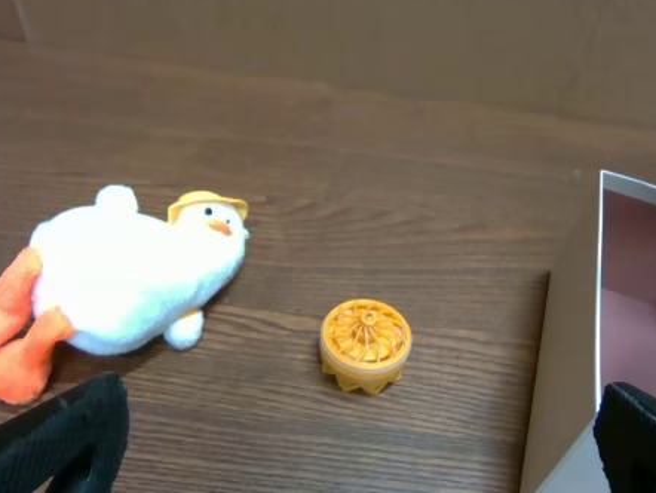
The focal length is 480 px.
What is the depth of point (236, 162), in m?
0.435
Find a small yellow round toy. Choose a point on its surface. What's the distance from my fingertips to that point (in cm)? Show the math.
Where the fingertips would meet: pixel (360, 398), depth ≈ 9.5 cm
Small yellow round toy: pixel (365, 328), depth ≈ 27.6 cm
Ahead = object depth - fingertip depth = 27.6 - 9.5 = 18.1 cm
Right of the fingertips ≈ 0.1 cm
Down from the fingertips ≈ 2.4 cm
Straight-line distance = √(ahead² + right² + down²) = √(18.1² + 0.1² + 2.4²) = 18.3 cm
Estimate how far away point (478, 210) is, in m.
0.424
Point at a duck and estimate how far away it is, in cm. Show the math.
Position in the image: (115, 276)
Opposite edges: (80, 206), (129, 351)
Span in the image = √((129 - 80)² + (351 - 206)²) = 153 px
Physical span ≈ 7.9 cm
Depth = focal length × physical span / span in the image = 480 × 7.9 / 153 = 24.8 cm
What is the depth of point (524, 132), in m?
0.556
